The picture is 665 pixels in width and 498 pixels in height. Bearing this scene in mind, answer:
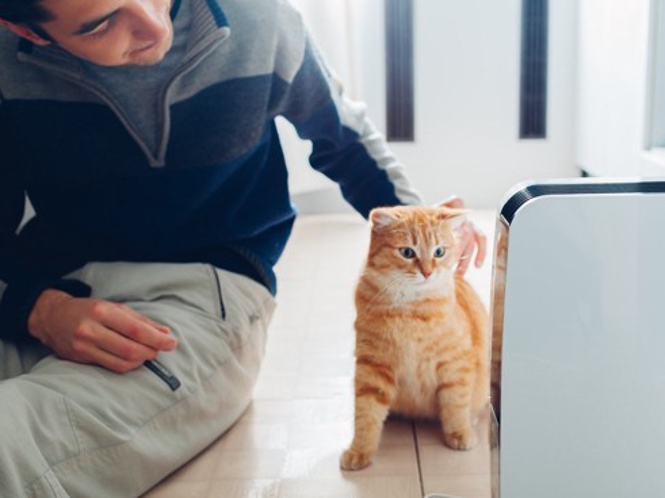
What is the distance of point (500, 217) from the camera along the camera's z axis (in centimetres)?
104

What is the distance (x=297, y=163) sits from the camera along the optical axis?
8.66 feet

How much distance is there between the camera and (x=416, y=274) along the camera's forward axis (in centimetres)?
122

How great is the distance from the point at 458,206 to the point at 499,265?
333mm

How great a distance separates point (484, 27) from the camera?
2.68 meters

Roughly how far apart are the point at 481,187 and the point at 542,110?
10.8 inches

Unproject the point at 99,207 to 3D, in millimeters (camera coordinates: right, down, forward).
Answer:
(-310, -55, 1327)

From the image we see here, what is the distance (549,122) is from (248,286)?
1.59m

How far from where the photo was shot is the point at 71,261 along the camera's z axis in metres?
1.38

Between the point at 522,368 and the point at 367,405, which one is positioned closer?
the point at 522,368

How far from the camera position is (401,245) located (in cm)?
122

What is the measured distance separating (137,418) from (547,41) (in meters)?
1.88

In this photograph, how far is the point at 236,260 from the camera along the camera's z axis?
1.41 meters

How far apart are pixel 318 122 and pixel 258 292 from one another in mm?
259

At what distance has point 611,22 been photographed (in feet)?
7.67

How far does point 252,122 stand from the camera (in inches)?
52.6

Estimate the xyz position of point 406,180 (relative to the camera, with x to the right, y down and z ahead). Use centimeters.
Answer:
(11, -10, 144)

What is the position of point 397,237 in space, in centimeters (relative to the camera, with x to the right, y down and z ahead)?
(8, -1, 122)

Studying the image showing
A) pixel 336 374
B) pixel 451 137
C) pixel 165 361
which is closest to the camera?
pixel 165 361

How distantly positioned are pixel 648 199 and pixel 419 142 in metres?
1.83

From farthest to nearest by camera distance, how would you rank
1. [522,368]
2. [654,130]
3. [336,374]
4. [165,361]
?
[654,130] → [336,374] → [165,361] → [522,368]

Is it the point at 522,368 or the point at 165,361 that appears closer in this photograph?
the point at 522,368

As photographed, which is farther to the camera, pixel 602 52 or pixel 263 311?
pixel 602 52
